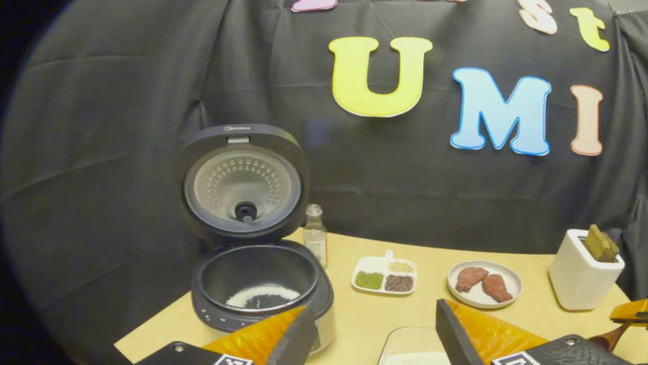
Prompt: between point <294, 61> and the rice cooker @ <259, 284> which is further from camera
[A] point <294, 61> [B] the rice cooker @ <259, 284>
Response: A

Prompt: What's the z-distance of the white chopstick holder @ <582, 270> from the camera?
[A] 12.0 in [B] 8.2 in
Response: A

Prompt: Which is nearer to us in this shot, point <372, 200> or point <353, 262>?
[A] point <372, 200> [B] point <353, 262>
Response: B

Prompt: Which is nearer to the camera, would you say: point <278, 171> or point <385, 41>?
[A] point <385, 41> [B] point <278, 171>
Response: B

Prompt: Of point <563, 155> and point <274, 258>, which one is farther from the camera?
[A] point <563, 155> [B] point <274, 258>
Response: A

